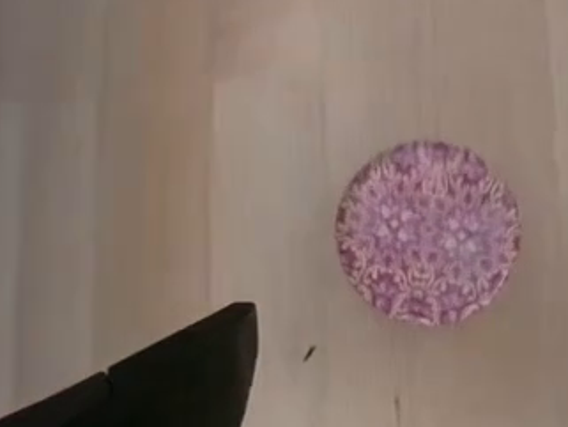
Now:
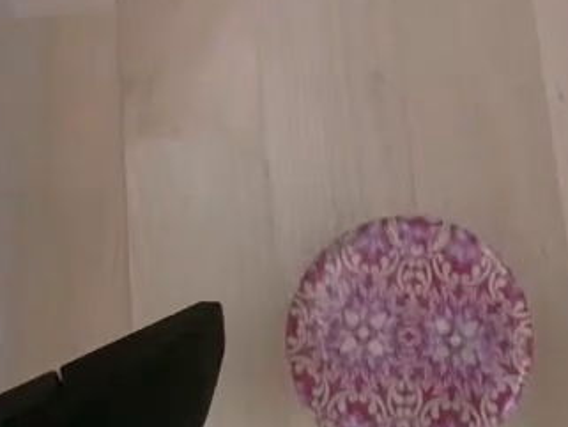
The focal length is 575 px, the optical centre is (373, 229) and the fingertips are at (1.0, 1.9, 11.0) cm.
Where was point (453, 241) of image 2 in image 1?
[466, 162]
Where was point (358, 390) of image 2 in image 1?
[387, 265]
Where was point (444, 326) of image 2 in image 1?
[454, 224]
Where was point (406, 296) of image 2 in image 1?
[427, 199]
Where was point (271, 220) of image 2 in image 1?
[327, 139]
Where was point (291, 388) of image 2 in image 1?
[337, 261]
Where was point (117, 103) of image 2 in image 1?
[208, 48]
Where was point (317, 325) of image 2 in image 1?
[360, 215]
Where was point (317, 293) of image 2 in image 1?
[362, 192]
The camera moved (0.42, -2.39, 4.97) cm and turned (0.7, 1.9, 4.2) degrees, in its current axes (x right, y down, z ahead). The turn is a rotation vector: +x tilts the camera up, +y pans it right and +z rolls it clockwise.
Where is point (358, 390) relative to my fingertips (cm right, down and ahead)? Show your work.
In image 1: (387, 265)
Lens distortion: small
Corrected for the turn = (387, 265) rotated by (-0.7, -1.9, -4.2) degrees = (371, 272)
Disparity in y = 272 - 390 = -118 px
Pixels from centre = 272 - 229 = 43 px
Depth = (focal length * move down - pixels from centre * move ahead) / disparity = (575 * (-2.39) - 43 * 4.97) / (-118) = (-1374.25 - 213.71) / (-118) = -1587.96 / (-118) = 13.5 cm
Right of the camera = (x - centre x) * depth / focal length = (358 - 373) * 13.5 / 575 = -0.4 cm
Down from the camera = (y - centre y) * depth / focal length = (390 - 229) * 13.5 / 575 = 3.8 cm
From the fingertips = (right, down, depth) - fingertips = (-0.4, 3.8, 13.5) - (1.0, 1.9, 11.0) = (-1.4, 1.9, 2.5) cm
Between the fingers? no
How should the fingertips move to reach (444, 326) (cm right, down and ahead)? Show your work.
In image 1: (454, 224)
Lens distortion: small
Corrected for the turn = (454, 224) rotated by (-0.7, -1.9, -4.2) degrees = (434, 226)
Disparity in y = 226 - 326 = -100 px
Pixels from centre = 226 - 229 = -3 px
Depth = (focal length * move down - pixels from centre * move ahead) / disparity = (575 * (-2.39) - (-3) * 4.97) / (-100) = (-1374.25 - (-14.91)) / (-100) = -1359.34 / (-100) = 13.6 cm
Right of the camera = (x - centre x) * depth / focal length = (444 - 373) * 13.6 / 575 = 1.7 cm
Down from the camera = (y - centre y) * depth / focal length = (326 - 229) * 13.6 / 575 = 2.3 cm
From the fingertips = (right, down, depth) - fingertips = (1.7, 2.3, 13.6) - (1.0, 1.9, 11.0) = (0.7, 0.4, 2.6) cm
Between the fingers? no
